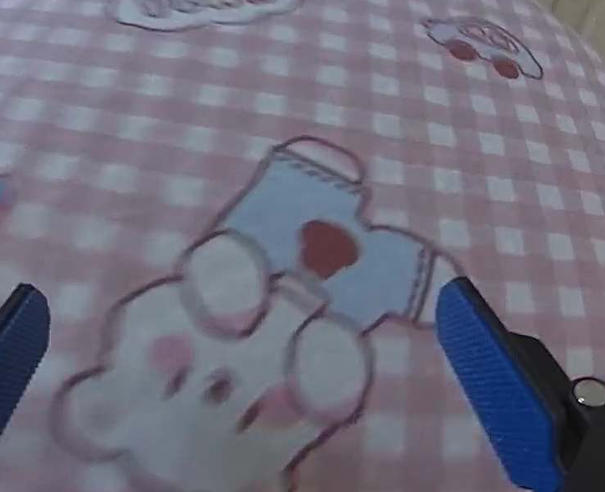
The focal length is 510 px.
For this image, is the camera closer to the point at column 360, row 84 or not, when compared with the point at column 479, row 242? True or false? false
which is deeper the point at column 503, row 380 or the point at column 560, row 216 point at column 560, row 216
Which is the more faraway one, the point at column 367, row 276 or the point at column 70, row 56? point at column 70, row 56
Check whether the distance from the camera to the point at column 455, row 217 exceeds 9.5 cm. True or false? true
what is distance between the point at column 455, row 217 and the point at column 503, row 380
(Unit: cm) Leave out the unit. 9.3
